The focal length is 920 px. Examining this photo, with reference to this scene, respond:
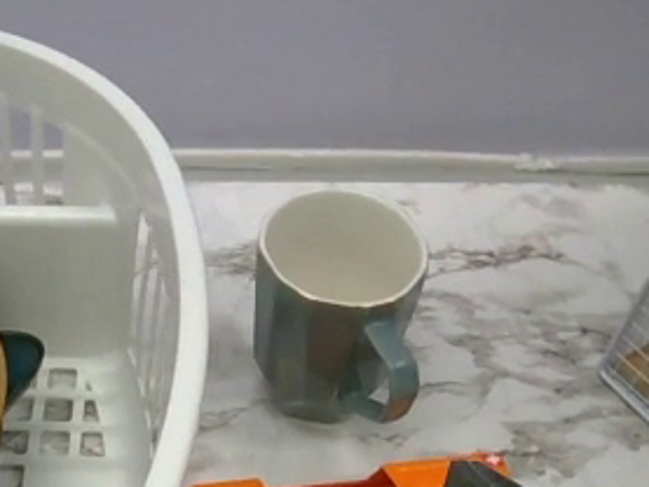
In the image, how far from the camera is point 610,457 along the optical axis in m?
0.519

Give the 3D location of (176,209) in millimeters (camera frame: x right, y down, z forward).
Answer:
(-62, -14, 386)

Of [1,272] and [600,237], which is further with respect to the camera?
[600,237]

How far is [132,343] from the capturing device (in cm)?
49.3

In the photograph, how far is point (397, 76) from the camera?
2.186ft

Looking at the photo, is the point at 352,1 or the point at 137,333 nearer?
the point at 137,333

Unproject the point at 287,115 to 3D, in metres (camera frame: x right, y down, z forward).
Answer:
(-0.028, -0.090, 0.676)

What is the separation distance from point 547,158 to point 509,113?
0.157 feet

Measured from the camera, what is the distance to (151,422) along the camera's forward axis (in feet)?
1.526

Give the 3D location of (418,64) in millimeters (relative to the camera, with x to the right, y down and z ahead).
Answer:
(62, -121, 661)

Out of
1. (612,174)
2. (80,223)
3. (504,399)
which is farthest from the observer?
(612,174)

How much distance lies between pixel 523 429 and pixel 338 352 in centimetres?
14.0

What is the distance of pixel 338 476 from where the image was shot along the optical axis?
0.486 meters

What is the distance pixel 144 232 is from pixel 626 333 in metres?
0.308

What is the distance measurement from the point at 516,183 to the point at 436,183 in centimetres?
5.8

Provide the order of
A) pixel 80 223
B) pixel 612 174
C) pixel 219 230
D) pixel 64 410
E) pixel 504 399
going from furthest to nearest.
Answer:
pixel 612 174 > pixel 219 230 > pixel 504 399 > pixel 64 410 > pixel 80 223

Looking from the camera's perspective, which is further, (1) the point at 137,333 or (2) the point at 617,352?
(2) the point at 617,352

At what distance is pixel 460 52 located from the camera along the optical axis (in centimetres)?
65.9

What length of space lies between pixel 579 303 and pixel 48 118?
34.9 cm

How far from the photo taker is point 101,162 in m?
0.454

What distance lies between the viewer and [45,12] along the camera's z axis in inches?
23.46

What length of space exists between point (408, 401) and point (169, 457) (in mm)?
159

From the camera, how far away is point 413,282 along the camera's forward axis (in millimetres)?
440
